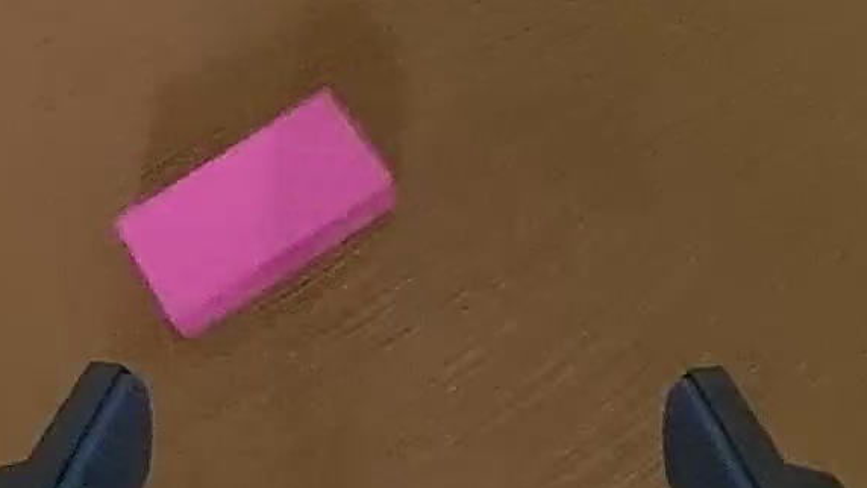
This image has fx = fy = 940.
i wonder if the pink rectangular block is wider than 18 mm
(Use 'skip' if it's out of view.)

Yep.

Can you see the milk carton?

Nope.

